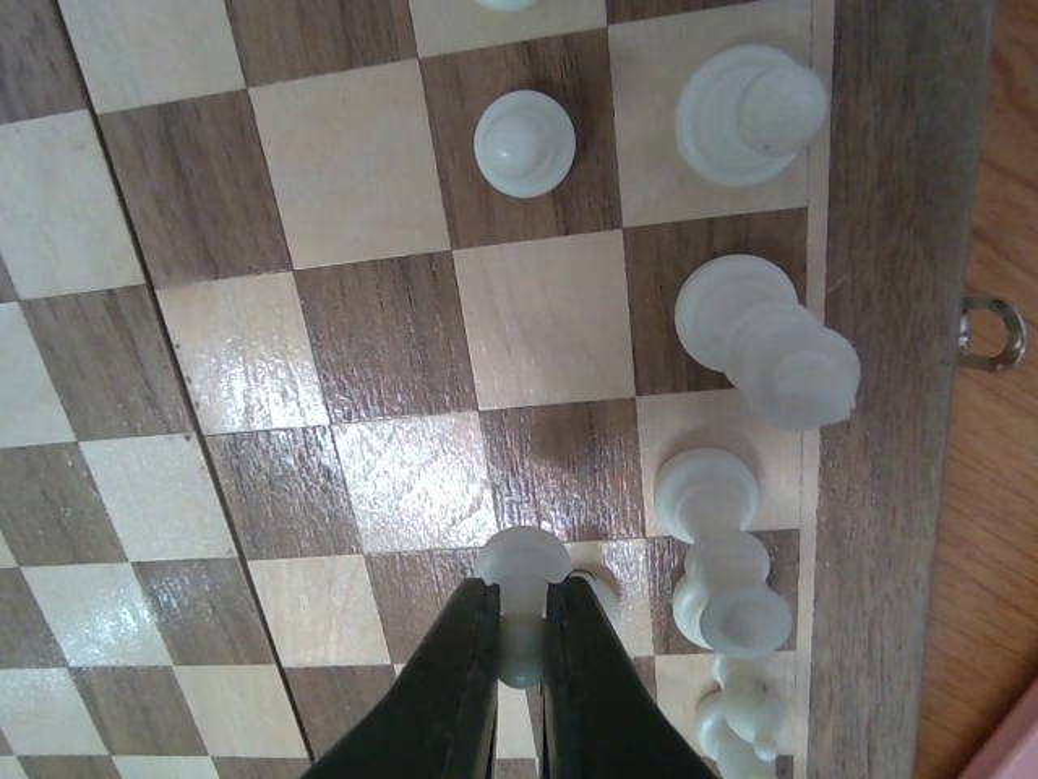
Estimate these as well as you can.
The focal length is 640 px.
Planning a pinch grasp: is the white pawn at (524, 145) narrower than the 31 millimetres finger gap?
Yep
